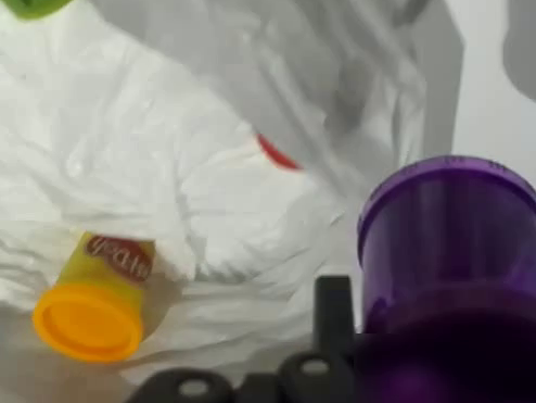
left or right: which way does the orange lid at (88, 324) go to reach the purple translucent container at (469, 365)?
right
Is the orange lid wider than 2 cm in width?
yes
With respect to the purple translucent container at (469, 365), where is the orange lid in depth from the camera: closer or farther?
farther
